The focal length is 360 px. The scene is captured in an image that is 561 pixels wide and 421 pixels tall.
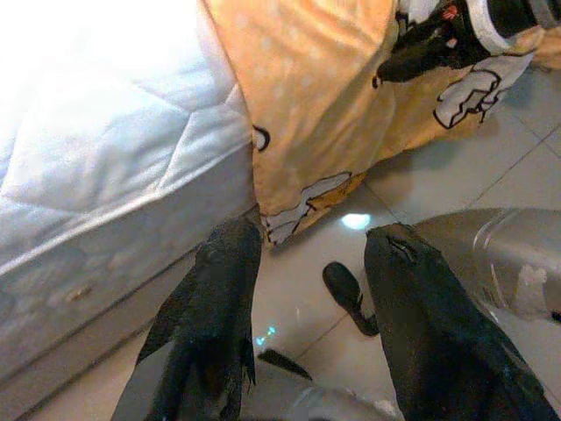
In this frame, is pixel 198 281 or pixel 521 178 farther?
pixel 521 178

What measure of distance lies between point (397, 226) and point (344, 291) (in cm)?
74.4

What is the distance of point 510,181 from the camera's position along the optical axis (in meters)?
0.985

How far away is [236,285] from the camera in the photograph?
0.070 meters

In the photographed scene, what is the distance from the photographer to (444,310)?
0.066m

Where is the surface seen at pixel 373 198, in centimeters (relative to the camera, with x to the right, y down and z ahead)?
(22.7, -3.7, 90.4)

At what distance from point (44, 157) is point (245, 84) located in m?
0.166

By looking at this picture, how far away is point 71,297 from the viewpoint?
1.271 feet

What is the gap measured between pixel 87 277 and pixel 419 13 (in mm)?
453

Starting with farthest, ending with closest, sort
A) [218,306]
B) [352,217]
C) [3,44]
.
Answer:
[352,217], [3,44], [218,306]

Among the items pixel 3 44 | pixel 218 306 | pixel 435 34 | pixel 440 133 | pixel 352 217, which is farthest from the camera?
pixel 352 217

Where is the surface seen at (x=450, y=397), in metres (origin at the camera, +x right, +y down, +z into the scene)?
(0.030, 0.033, 0.064)

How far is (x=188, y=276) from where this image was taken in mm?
75

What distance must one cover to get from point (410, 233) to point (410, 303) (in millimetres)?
22

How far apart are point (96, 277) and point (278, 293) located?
18.96 inches

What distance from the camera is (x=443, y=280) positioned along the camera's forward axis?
0.072m

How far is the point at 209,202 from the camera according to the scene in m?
0.424

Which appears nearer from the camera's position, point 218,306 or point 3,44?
point 218,306

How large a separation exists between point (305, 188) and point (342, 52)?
21.2cm

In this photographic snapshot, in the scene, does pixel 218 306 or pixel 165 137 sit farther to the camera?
pixel 165 137

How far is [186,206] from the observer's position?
0.393 meters

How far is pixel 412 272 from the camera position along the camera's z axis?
75 mm

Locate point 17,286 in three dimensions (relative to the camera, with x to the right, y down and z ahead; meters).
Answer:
(-0.231, 0.063, 0.309)
